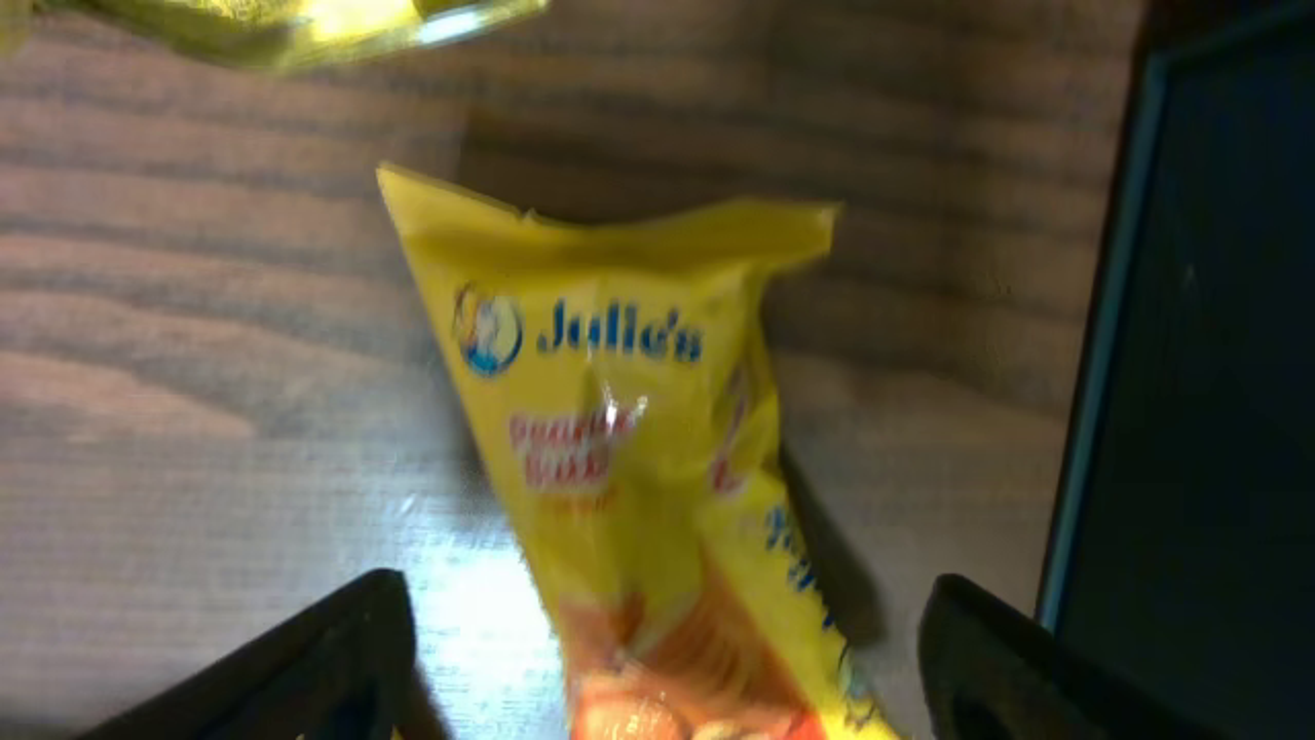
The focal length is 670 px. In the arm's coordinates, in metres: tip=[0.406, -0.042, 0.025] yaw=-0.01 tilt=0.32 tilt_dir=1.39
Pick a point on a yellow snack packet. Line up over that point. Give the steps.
Yellow snack packet: pixel (596, 317)
Spot straight below the gripper: (654, 598)
Error right in the image ≈ -0.008 m
Error up in the image ≈ 0.041 m
Image right, in the arm's axes = (cos(yaw), sin(yaw)) = (cos(-0.01), sin(-0.01)) = (1.000, -0.010)
Image up, in the arm's axes = (-sin(yaw), cos(yaw)) = (0.010, 1.000)
Move = error right × image right + error up × image up = -0.008 × (1.000, -0.010) + 0.041 × (0.010, 1.000) = (-0.008, 0.041) m
Target = tip + move = (0.406, -0.042) + (-0.008, 0.041) = (0.398, -0.001) m
Length of the move = √((-0.008)² + 0.041²) = 0.042 m
Already lined up (within 0.02 m)? 0.042 ≥ 0.02, so no
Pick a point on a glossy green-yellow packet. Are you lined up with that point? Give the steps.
Glossy green-yellow packet: pixel (372, 31)
Spot straight below the gripper: (654, 598)
Error right in the image ≈ -0.045 m
Error up in the image ≈ 0.085 m
Image right, in the arm's axes = (cos(yaw), sin(yaw)) = (cos(-0.01), sin(-0.01)) = (1.000, -0.010)
Image up, in the arm's axes = (-sin(yaw), cos(yaw)) = (0.010, 1.000)
Move = error right × image right + error up × image up = -0.045 × (1.000, -0.010) + 0.085 × (0.010, 1.000) = (-0.044, 0.085) m
Target = tip + move = (0.406, -0.042) + (-0.044, 0.085) = (0.362, 0.043) m
Length of the move = √((-0.044)² + 0.085²) = 0.096 m
Lined up (within 0.02 m)? 0.096 ≥ 0.02, so no
